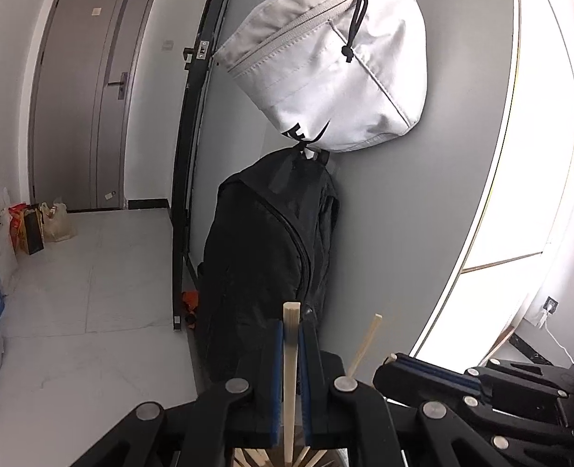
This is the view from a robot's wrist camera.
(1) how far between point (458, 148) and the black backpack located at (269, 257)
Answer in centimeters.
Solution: It's about 25.7 cm.
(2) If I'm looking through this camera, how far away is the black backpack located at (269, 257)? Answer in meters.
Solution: 0.354 m.
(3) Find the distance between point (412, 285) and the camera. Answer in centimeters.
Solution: Close to 31.7 cm.
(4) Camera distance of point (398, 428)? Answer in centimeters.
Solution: Looks like 5.8 cm.
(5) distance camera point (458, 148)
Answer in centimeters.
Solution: The depth is 25.8 cm.
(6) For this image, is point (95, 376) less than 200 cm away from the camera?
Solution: Yep
